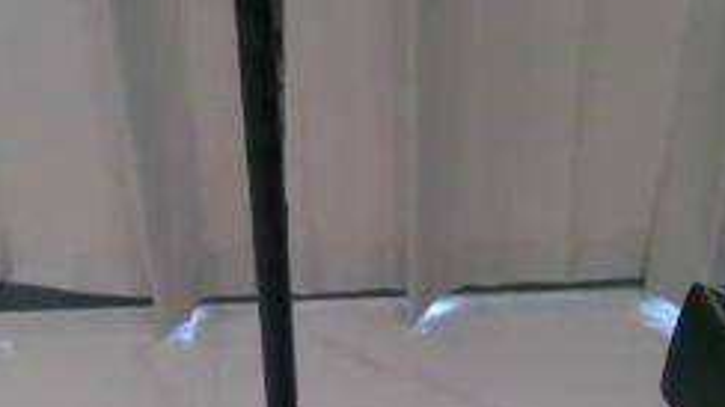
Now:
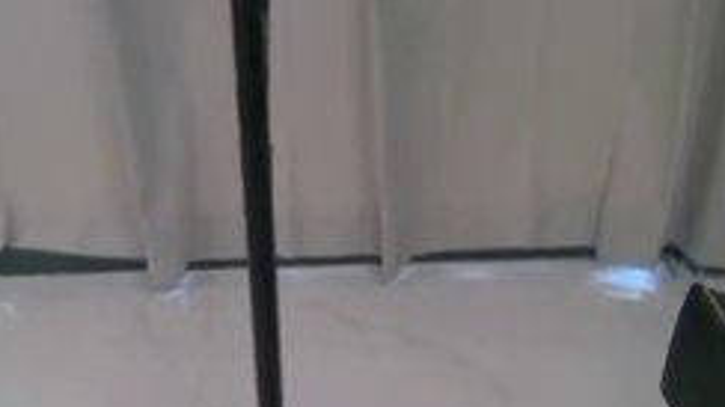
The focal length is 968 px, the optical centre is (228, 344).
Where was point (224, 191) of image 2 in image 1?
[234, 221]
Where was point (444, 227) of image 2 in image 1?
[472, 256]
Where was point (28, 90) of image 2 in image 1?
[21, 115]
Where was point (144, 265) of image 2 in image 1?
[149, 302]
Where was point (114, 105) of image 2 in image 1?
[114, 130]
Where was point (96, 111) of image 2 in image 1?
[95, 136]
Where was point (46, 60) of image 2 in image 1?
[39, 83]
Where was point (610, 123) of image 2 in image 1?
[654, 144]
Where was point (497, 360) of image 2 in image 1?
out of view
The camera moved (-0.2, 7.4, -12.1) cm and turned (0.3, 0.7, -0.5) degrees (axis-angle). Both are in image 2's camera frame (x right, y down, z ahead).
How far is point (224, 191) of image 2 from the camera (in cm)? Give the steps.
Same point in image 1: (234, 221)
Lens distortion: small
With the camera's turn undone = (234, 221) rotated by (-0.3, -0.7, 0.5) degrees = (223, 226)
Parallax in y = 226 - 191 = 35 px
Pixels from centre = 226 - 344 = -118 px
Depth = (focal length × move down - pixels from centre × move ahead) / parallax = (968 × 7.4 - (-118) × (-12.1)) / 35 = (7163.2 - 1427.8) / 35 = 5735.4 / 35 = 163.9 cm
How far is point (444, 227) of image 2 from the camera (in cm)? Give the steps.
Same point in image 1: (472, 256)
Lens distortion: small
With the camera's turn undone = (472, 256) rotated by (-0.3, -0.7, 0.5) degrees = (460, 263)
Parallax in y = 263 - 227 = 36 px
Pixels from centre = 263 - 344 = -81 px
Depth = (focal length × move down - pixels from centre × move ahead) / parallax = (968 × 7.4 - (-81) × (-12.1)) / 36 = (7163.2 - 980.1) / 36 = 6183.1 / 36 = 171.8 cm
